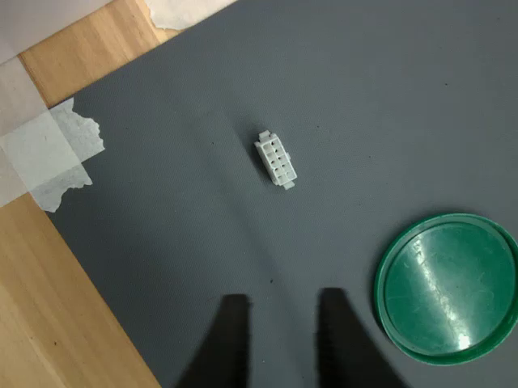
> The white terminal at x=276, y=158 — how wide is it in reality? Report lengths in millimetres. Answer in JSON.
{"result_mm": 13}
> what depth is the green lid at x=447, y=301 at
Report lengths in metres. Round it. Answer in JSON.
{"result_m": 0.27}
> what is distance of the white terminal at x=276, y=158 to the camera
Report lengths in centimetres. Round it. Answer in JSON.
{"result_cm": 25}
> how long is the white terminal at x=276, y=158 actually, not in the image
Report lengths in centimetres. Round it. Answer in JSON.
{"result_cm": 3}
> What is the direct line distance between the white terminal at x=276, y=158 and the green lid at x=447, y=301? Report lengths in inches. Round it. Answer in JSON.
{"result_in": 5}
